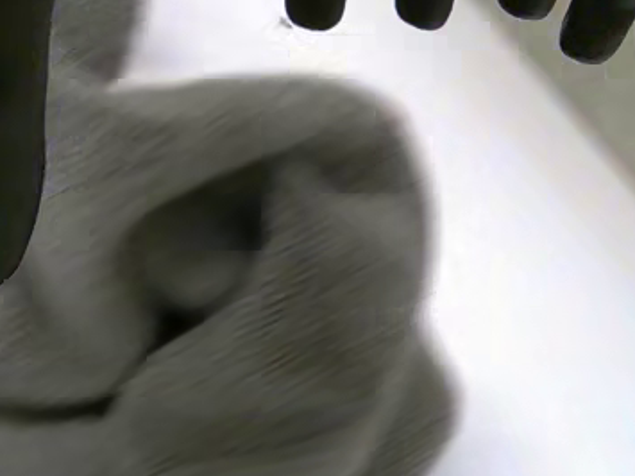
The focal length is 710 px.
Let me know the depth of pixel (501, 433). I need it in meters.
0.39 m
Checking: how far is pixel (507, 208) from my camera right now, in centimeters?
56 cm
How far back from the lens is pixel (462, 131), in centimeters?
62 cm
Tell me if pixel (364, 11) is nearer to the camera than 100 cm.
yes
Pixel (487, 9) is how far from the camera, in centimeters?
90 cm
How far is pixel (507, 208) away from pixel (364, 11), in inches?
11 in
